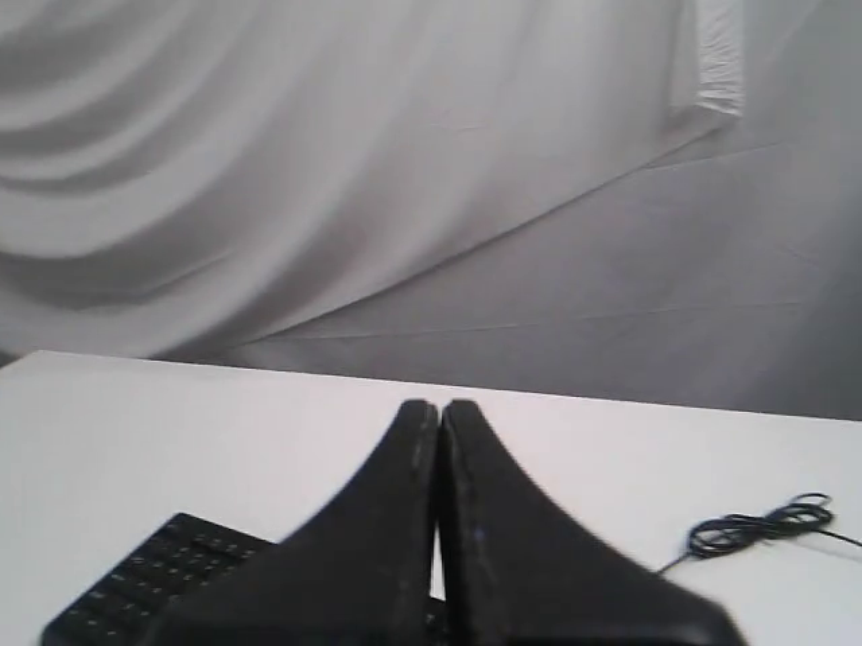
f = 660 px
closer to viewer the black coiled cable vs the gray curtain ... black coiled cable
